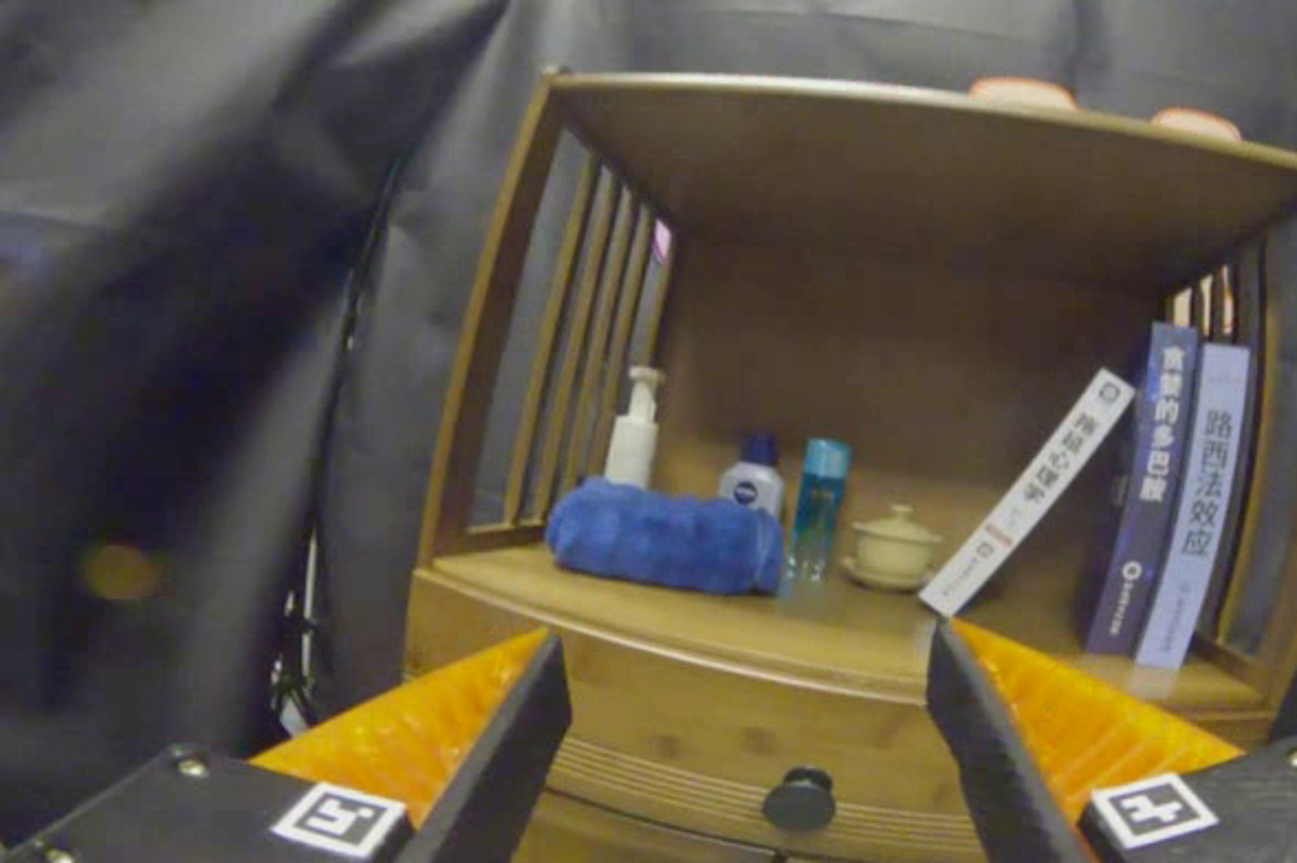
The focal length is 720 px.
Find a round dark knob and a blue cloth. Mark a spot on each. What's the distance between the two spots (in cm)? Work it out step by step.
Round dark knob: at (802, 804), depth ≈ 28.6 cm
Blue cloth: at (637, 536), depth ≈ 47.3 cm
Offset across the image ≈ 15.0 cm
Depth offset = 47.3 − 28.6 = 18.7 cm
Straight-line distance = √(offset across the image² + depth offset²) = √(15.0² + 18.7²) = 24.0 cm
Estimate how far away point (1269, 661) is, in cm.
30.9
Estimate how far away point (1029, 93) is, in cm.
81.7
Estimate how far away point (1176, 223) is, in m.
0.487
